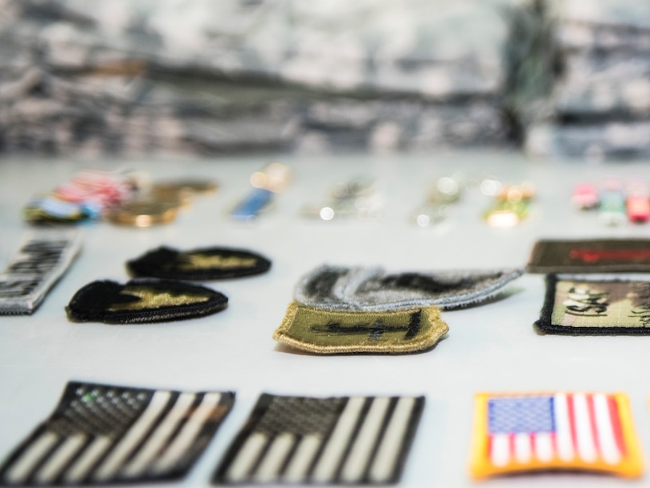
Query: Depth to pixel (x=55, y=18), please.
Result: about 73.8 cm
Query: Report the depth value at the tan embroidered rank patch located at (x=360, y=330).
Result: about 48.7 cm
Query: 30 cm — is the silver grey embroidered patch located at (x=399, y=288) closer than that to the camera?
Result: no
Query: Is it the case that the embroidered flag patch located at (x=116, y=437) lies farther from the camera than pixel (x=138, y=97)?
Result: no
